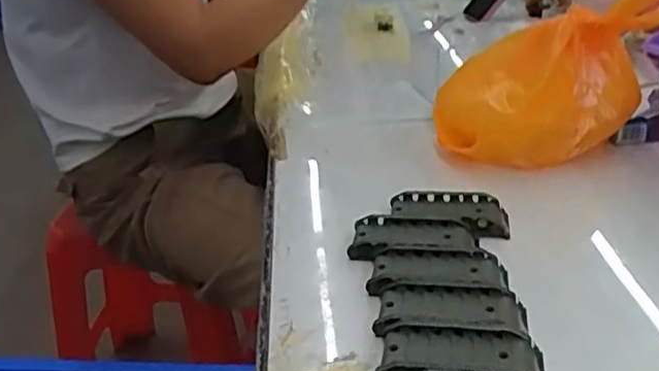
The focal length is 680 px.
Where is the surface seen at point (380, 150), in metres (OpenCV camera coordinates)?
(0.052, -0.035, 0.699)

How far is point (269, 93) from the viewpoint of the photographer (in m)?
0.86

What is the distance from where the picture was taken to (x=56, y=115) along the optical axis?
3.114 ft

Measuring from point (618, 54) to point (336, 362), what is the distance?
1.326 feet

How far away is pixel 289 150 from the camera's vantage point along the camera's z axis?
2.215 ft

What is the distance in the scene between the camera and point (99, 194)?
3.282ft

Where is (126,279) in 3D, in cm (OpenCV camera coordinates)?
(-42.6, 19.9, 145.1)

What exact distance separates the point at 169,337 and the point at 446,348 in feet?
4.17

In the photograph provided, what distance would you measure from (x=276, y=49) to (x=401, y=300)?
62.6 cm

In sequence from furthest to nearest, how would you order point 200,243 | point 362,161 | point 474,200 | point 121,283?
point 121,283
point 200,243
point 362,161
point 474,200

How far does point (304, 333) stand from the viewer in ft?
1.44

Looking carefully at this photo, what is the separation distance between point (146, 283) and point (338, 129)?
910 millimetres

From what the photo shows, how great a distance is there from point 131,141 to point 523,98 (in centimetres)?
58.2

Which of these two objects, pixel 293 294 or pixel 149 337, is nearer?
pixel 293 294

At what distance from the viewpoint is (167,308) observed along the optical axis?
154.0 centimetres

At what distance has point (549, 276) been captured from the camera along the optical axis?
553mm

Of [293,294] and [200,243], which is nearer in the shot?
[293,294]

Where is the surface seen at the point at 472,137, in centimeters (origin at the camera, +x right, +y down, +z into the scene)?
(13.4, -4.5, 62.8)

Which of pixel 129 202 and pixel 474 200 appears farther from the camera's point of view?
pixel 129 202

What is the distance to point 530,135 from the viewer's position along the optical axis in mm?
608

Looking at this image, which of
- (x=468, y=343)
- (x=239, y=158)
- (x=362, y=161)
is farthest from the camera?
(x=239, y=158)

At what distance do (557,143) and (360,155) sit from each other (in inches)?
7.54

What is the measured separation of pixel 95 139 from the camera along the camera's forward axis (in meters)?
0.97
